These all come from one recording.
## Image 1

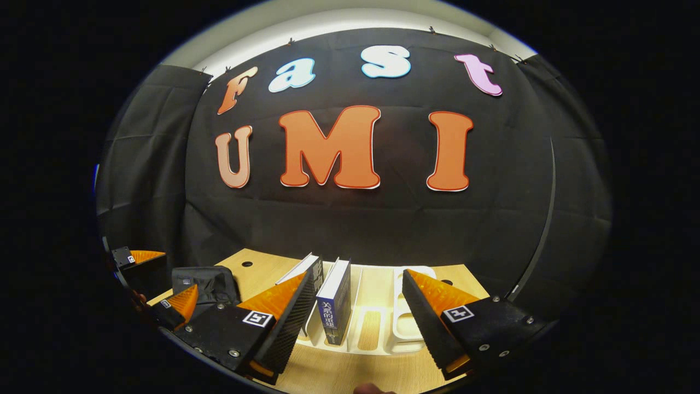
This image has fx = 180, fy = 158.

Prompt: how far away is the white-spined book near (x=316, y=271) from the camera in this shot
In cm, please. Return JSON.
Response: {"value_cm": 37.8}

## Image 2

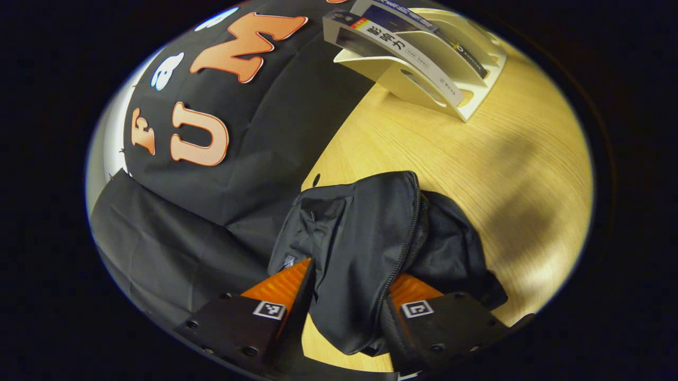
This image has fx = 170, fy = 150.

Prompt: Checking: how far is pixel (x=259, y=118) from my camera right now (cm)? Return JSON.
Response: {"value_cm": 52.1}

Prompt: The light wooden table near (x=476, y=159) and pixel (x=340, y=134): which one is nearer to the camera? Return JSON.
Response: {"value": "light wooden table near (x=476, y=159)"}

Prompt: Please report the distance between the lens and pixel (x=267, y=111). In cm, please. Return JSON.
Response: {"value_cm": 50.7}

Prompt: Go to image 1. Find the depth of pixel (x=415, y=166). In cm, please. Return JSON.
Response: {"value_cm": 51.5}

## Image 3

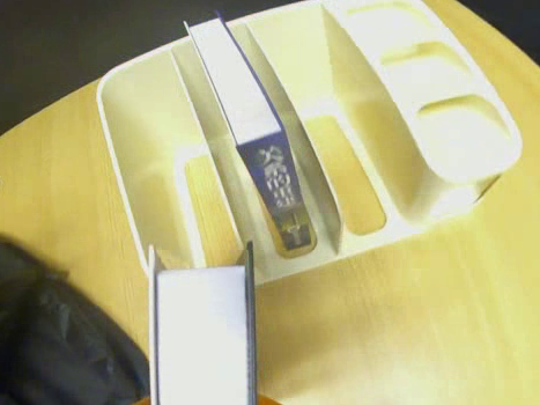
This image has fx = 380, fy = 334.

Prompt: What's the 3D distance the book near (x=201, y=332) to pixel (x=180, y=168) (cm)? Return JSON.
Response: {"value_cm": 39.8}

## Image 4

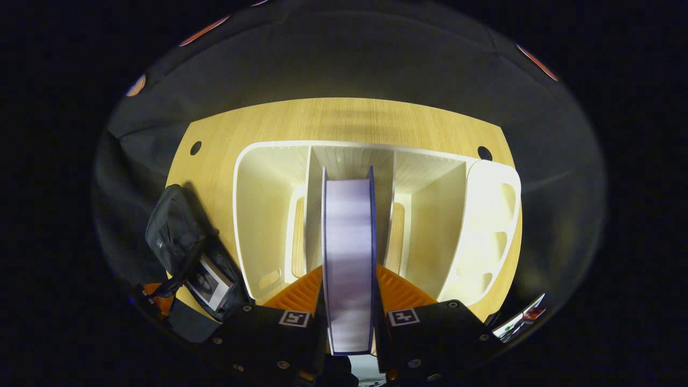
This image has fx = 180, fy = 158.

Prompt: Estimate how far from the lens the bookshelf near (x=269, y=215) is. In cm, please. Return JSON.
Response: {"value_cm": 23.5}

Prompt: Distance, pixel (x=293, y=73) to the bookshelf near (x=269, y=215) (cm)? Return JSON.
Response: {"value_cm": 31.5}

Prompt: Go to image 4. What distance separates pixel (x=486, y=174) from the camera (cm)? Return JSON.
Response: {"value_cm": 14.3}

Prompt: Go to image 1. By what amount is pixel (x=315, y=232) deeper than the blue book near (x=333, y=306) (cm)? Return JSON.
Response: {"value_cm": 43.8}

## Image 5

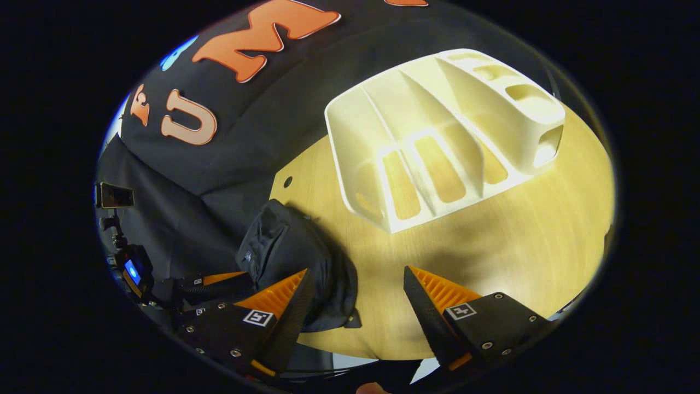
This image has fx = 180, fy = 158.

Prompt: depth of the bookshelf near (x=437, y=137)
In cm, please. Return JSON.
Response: {"value_cm": 31.3}

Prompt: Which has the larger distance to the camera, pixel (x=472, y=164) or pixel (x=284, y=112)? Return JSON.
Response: {"value": "pixel (x=284, y=112)"}

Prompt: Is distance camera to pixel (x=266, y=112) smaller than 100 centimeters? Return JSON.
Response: {"value": true}

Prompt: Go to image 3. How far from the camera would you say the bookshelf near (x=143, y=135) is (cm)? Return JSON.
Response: {"value_cm": 40.7}

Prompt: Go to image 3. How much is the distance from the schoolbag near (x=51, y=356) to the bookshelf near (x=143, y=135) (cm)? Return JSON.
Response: {"value_cm": 33.9}

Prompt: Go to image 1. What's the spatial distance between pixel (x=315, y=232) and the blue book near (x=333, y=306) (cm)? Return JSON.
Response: {"value_cm": 45.7}

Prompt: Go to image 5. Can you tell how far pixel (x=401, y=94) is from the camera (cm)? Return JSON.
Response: {"value_cm": 26.5}

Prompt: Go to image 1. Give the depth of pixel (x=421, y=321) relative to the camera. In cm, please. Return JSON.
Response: {"value_cm": 8.3}

